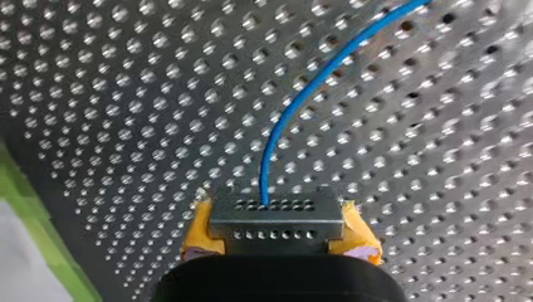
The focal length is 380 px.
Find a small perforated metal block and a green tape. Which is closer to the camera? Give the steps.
Small perforated metal block: pixel (289, 227), depth ≈ 11.3 cm
Green tape: pixel (16, 191), depth ≈ 35.5 cm
Comparison: 11.3 < 35.5
Closer: small perforated metal block
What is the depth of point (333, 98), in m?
0.23
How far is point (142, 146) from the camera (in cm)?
28.8
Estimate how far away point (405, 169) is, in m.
0.24
